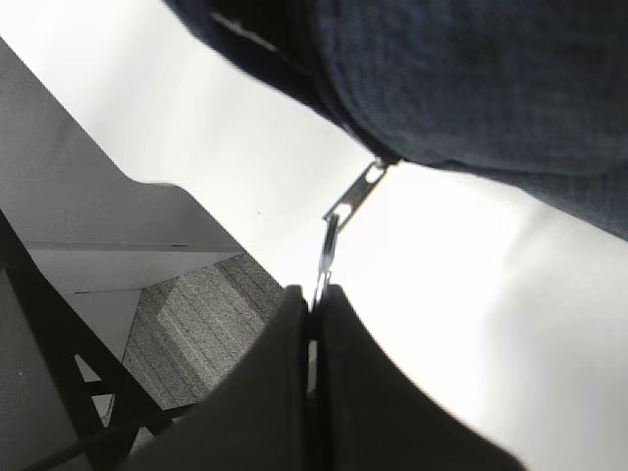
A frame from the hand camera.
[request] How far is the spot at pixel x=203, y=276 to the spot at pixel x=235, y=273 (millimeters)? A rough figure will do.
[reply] about 115 mm
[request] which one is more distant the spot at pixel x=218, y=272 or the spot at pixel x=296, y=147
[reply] the spot at pixel x=218, y=272
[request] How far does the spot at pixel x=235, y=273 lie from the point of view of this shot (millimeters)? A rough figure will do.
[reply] about 1195 mm
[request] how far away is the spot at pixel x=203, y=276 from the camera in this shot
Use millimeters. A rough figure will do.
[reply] about 1261 mm
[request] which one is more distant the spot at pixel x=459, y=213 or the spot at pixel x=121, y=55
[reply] the spot at pixel x=121, y=55
